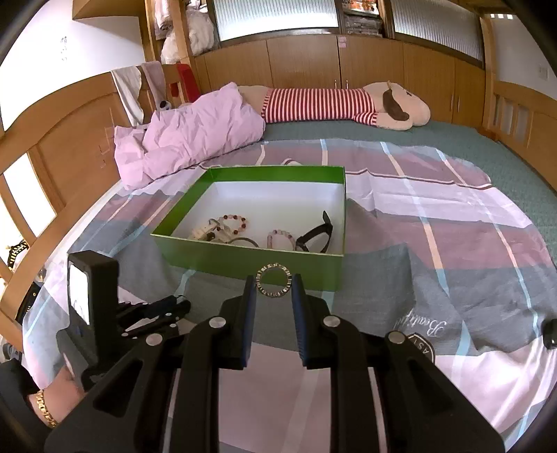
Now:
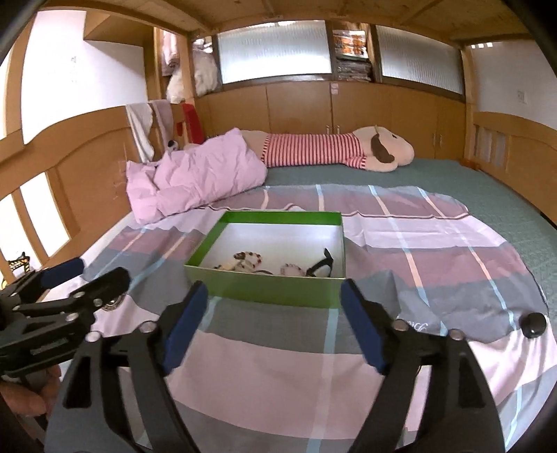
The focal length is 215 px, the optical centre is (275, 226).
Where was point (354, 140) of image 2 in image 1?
[365, 95]
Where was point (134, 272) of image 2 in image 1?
[112, 243]
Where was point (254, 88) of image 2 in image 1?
[254, 43]
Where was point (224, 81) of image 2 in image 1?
[221, 38]
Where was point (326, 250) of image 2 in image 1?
[324, 213]
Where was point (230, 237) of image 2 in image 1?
[214, 198]
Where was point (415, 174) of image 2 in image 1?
[432, 136]
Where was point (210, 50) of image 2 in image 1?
[205, 9]
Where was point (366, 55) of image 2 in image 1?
[376, 11]
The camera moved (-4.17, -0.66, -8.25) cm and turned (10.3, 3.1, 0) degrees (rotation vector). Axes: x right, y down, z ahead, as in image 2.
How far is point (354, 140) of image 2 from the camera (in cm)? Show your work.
Match in image 1: (365, 95)
Lens distortion: too large to triangulate
Estimated depth: about 97.8 cm
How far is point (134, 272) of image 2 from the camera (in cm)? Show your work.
Match in image 1: (112, 243)
Lens distortion: too large to triangulate
Estimated depth: about 44.1 cm
